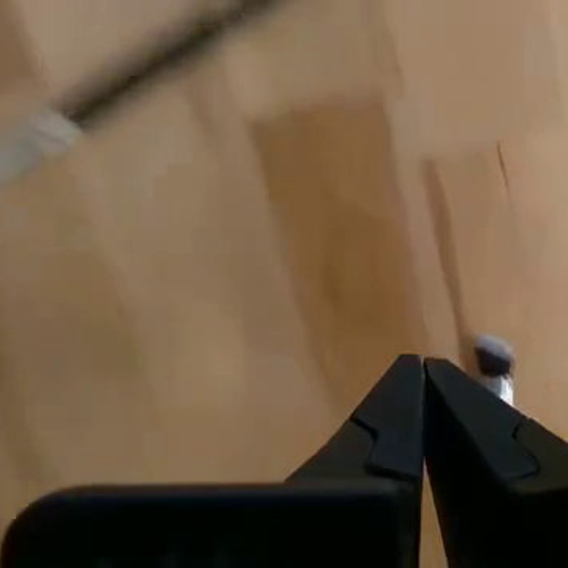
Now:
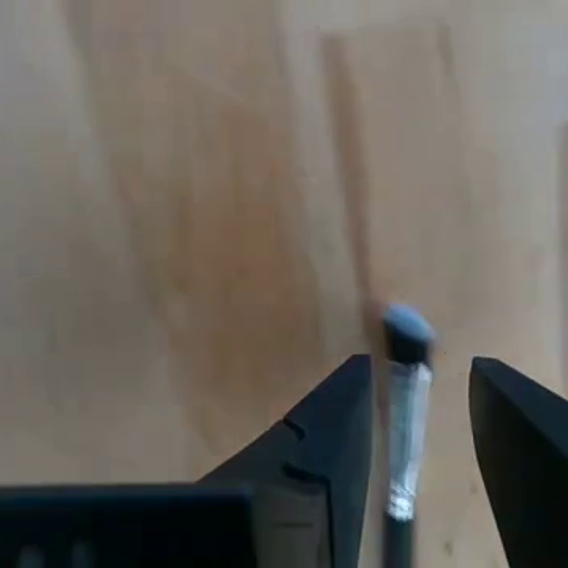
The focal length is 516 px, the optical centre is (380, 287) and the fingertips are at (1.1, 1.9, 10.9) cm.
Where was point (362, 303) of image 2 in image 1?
[459, 335]
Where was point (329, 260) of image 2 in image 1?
[435, 307]
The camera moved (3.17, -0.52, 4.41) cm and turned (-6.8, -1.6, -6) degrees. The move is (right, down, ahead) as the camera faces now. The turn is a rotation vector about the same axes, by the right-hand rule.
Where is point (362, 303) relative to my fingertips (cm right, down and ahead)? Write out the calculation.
Same point in image 1: (459, 335)
Lens distortion: small
With the camera's turn undone = (459, 335) rotated by (6.8, 1.6, 6) degrees = (471, 283)
Shift in x = 471 - 362 = 109 px
Pixels from centre = 471 - 380 = 91 px
Depth = (focal length * move right - pixels from centre * move ahead) / shift = (516 * 3.17 - 91 * 4.41) / 109 = (1635.72 - 401.31) / 109 = 1234.41 / 109 = 11.3 cm
Right of the camera = (x - centre x) * depth / focal length = (362 - 380) * 11.3 / 516 = -0.4 cm
Down from the camera = (y - centre y) * depth / focal length = (303 - 287) * 11.3 / 516 = 0.4 cm
Offset = (right, down, depth) - fingertips = (-0.4, 0.4, 11.3) - (1.1, 1.9, 10.9) = (-1.5, -1.5, 0.4) cm
Between the fingers? maybe
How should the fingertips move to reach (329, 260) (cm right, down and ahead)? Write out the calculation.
Same point in image 1: (435, 307)
Lens distortion: small
With the camera's turn undone = (435, 307) rotated by (6.8, 1.6, 6) degrees = (451, 252)
Shift in x = 451 - 329 = 122 px
Pixels from centre = 451 - 380 = 71 px
Depth = (focal length * move right - pixels from centre * move ahead) / shift = (516 * 3.17 - 71 * 4.41) / 122 = (1635.72 - 313.11) / 122 = 1322.61 / 122 = 10.8 cm
Right of the camera = (x - centre x) * depth / focal length = (329 - 380) * 10.8 / 516 = -1.1 cm
Down from the camera = (y - centre y) * depth / focal length = (260 - 287) * 10.8 / 516 = -0.6 cm
Offset = (right, down, depth) - fingertips = (-1.1, -0.6, 10.8) - (1.1, 1.9, 10.9) = (-2.2, -2.5, -0.1) cm
Between the fingers? no
